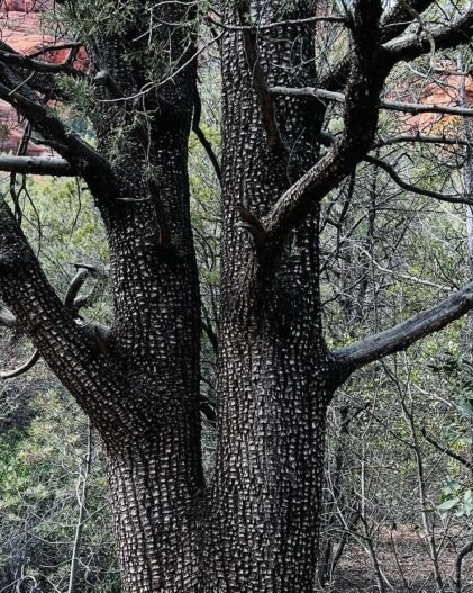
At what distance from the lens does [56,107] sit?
13.0 feet

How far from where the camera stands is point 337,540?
9121 millimetres

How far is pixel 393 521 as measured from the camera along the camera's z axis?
6481 millimetres

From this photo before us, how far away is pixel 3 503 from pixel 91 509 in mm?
738

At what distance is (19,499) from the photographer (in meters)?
6.83

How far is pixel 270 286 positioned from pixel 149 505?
90cm

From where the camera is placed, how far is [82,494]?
5917mm

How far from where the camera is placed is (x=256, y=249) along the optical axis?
2805 mm

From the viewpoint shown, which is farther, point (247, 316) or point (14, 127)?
point (14, 127)

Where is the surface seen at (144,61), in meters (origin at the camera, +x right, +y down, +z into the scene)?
(-0.37, -0.92, 3.38)

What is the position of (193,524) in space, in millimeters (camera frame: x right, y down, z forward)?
(-155, 827, 2931)

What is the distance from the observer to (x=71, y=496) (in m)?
6.91

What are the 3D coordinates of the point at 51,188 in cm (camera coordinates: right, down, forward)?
(-201, -115, 907)

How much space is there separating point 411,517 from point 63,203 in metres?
4.70

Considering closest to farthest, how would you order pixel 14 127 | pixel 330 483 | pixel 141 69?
pixel 141 69 < pixel 330 483 < pixel 14 127

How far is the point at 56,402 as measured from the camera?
7.19m

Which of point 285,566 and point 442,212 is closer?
point 285,566

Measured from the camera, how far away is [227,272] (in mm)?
3135

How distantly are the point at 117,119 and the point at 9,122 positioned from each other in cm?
1384

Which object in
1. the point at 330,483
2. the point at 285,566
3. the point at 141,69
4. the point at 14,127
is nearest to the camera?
the point at 285,566

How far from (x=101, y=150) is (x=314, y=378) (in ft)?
4.08

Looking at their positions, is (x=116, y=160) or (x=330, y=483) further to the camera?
(x=330, y=483)

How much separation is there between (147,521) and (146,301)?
0.83m
